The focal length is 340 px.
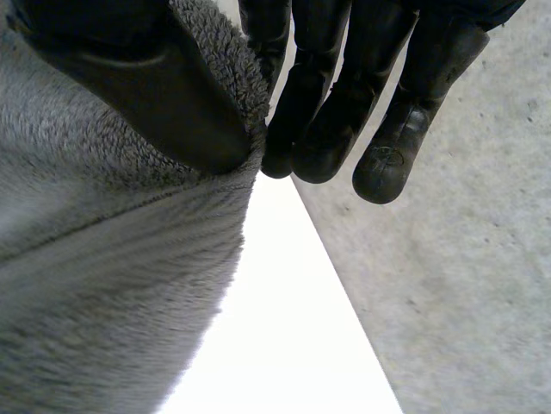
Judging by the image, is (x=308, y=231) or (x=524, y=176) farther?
(x=308, y=231)

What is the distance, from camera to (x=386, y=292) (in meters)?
0.623

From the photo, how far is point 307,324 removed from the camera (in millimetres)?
522

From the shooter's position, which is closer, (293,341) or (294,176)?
(293,341)

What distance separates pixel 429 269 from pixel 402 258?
0.047 metres

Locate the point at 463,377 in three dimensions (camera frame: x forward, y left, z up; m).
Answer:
(0.561, -0.319, -0.289)

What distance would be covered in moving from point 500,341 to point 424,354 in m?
0.121

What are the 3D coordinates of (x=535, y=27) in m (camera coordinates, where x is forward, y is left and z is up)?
(0.479, -0.374, 0.252)

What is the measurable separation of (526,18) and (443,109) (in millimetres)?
155

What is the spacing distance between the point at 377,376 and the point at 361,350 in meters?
0.059

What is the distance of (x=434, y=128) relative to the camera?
0.559 m

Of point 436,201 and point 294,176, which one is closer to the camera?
point 436,201

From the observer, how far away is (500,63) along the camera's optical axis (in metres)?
0.504

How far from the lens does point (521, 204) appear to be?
1.647 ft

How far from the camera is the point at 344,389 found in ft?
1.705

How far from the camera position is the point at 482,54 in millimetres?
516

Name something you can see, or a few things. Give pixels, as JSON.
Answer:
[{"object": "towel", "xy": [103, 285]}]

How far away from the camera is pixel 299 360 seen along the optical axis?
0.470 metres
